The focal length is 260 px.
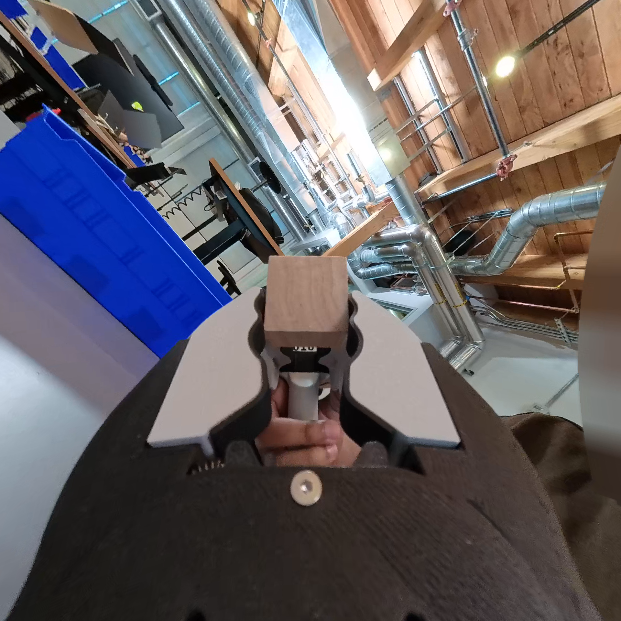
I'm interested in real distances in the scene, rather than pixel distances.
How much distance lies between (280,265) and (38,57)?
262.1 centimetres

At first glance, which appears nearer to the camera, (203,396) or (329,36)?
(203,396)

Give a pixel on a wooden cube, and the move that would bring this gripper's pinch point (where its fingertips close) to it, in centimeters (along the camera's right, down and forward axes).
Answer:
(306, 295), offset (0.0, 0.2, -2.5)

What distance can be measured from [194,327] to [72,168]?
0.194 m

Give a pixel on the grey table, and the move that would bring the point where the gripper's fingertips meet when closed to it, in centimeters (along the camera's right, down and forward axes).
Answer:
(40, 386), offset (-17.0, 5.7, 2.1)

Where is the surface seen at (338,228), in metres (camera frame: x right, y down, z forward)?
(0.459, -1.345, 4.273)

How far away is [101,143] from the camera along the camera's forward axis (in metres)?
2.674

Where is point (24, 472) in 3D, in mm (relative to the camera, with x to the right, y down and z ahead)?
(-140, 79, 127)

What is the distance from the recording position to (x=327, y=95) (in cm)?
252.4

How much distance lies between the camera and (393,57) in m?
2.277

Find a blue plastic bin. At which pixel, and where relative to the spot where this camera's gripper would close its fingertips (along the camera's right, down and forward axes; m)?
(84, 215), offset (-0.231, -0.089, 0.123)

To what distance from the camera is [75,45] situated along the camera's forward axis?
71.79 inches

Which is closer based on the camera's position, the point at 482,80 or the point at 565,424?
the point at 565,424

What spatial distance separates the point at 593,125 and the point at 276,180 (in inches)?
104.27

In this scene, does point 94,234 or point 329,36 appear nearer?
point 94,234

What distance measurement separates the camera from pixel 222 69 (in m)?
4.462

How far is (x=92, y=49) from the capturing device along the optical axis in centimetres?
182.3

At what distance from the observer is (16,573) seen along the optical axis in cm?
10.2

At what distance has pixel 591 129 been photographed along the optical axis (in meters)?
1.605

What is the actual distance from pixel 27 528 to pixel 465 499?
0.577 feet
